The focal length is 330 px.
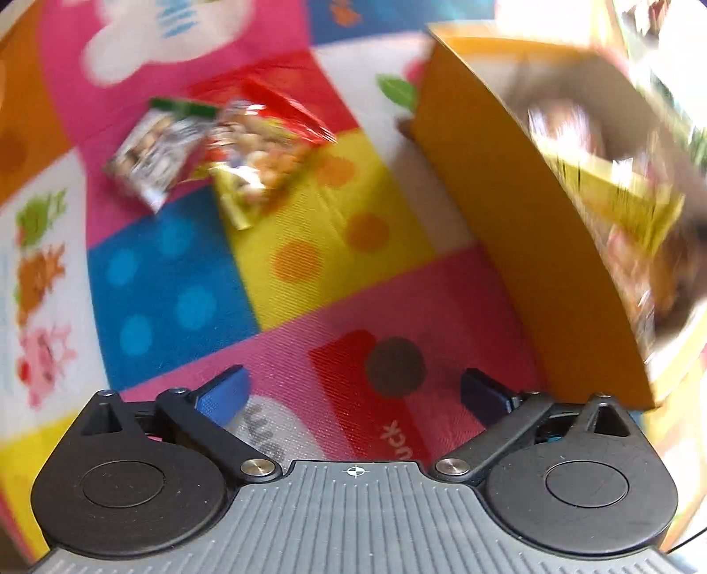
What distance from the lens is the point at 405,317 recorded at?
159mm

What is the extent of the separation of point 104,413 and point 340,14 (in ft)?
0.927

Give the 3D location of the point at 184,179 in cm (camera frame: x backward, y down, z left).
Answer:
(-17.1, -6.7, 10.1)

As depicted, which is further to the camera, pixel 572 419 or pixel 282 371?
pixel 282 371

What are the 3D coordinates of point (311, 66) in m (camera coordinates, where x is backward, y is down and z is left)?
(-0.206, -0.170, 0.032)

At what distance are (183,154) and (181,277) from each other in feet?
0.238

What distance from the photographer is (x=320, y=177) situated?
0.586 feet

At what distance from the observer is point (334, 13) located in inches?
7.30

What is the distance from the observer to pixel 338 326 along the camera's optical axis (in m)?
0.157

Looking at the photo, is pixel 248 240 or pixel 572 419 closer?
pixel 572 419

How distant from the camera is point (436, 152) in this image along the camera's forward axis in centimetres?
17.2

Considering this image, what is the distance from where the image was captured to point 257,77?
0.199 metres

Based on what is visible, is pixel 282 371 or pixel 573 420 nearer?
pixel 573 420

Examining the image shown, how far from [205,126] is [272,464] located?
0.184m

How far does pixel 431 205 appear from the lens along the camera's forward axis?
0.582ft

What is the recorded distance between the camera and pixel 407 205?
0.579 feet

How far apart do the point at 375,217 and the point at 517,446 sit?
0.134 meters

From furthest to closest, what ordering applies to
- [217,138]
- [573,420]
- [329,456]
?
[217,138], [329,456], [573,420]

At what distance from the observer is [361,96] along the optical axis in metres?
0.200

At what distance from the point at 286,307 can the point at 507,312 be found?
0.115m

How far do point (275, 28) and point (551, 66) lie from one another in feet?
0.644

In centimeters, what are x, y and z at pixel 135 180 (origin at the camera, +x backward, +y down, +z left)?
(-15.6, -6.6, 12.9)

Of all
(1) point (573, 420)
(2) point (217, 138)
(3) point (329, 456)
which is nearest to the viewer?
(1) point (573, 420)
